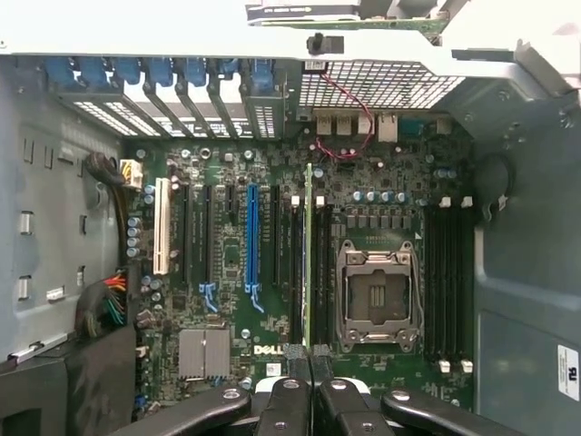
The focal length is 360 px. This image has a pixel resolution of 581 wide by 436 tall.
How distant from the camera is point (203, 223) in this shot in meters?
0.329

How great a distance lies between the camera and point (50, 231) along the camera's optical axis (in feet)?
0.765

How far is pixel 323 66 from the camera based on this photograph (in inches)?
7.85

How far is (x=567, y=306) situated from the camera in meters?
0.223

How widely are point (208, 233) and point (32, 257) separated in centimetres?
13.8

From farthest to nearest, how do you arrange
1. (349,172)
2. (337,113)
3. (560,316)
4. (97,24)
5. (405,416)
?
(349,172), (337,113), (560,316), (97,24), (405,416)

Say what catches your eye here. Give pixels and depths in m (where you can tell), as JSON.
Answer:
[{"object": "long blue slot strip", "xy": [251, 235], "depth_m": 0.324}, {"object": "CPU socket", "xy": [376, 294], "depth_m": 0.329}, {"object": "ram", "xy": [309, 263]}]

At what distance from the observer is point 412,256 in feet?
1.086

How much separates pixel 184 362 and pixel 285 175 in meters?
0.192

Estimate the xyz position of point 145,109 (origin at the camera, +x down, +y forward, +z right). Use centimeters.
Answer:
(-8.2, 25.7, -10.4)

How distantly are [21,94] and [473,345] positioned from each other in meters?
0.397

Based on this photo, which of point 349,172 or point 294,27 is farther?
point 349,172

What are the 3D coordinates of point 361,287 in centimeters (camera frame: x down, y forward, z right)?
(6.0, 32.9, 6.6)

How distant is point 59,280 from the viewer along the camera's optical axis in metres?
0.242

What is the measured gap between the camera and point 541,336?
0.809 ft

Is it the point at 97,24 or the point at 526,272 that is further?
the point at 526,272

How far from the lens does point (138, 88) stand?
22.7cm

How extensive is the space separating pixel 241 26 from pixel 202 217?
0.598 feet
